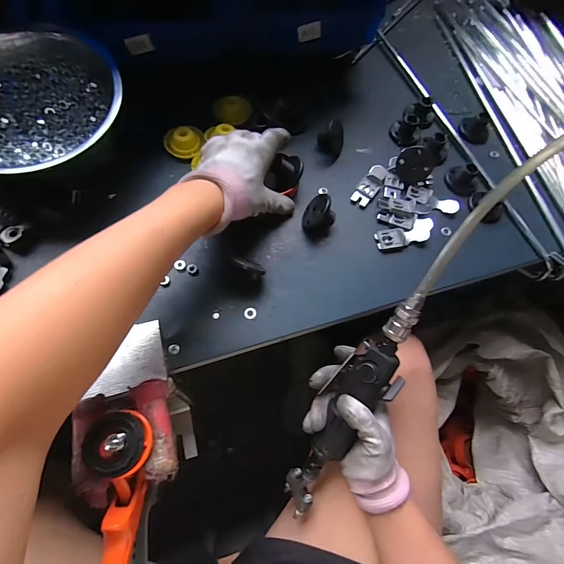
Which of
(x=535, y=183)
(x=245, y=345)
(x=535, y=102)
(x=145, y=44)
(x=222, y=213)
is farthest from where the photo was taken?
(x=535, y=102)

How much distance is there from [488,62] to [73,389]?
71.8 centimetres

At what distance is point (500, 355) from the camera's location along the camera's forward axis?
50.7 cm

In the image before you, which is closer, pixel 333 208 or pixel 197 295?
pixel 197 295

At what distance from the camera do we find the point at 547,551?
0.423m

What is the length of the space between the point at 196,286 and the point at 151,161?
0.585 feet

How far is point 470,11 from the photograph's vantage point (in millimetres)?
568

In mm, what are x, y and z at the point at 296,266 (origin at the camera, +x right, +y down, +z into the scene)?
(16, -17, 362)

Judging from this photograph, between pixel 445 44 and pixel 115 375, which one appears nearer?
pixel 115 375

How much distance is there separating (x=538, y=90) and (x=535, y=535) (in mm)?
644

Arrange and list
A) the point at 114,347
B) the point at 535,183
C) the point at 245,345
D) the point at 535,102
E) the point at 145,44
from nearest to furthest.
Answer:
the point at 114,347 → the point at 245,345 → the point at 145,44 → the point at 535,183 → the point at 535,102

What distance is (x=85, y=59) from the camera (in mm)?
373

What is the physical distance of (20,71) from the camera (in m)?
0.368

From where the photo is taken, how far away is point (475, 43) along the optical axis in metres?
0.541

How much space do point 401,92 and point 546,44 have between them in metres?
0.287

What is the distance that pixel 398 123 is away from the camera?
1.498 ft

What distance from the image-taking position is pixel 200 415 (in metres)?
0.742

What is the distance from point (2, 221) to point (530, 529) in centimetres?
74.8

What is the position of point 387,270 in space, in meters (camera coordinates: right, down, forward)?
(0.121, -0.013, 0.369)

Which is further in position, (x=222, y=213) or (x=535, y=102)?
(x=535, y=102)

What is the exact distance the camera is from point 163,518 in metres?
0.646

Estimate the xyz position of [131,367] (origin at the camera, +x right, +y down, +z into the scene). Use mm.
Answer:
(-139, 79, 297)

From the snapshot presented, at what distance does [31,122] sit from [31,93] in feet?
0.123
